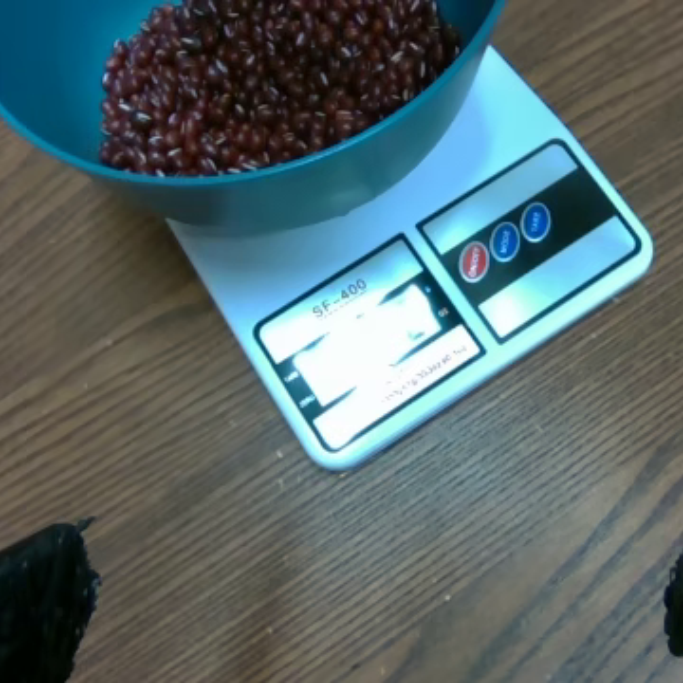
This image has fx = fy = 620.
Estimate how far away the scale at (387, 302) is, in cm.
23.9
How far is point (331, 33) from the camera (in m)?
0.23
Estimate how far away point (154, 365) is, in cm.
25.0
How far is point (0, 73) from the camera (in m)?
0.18
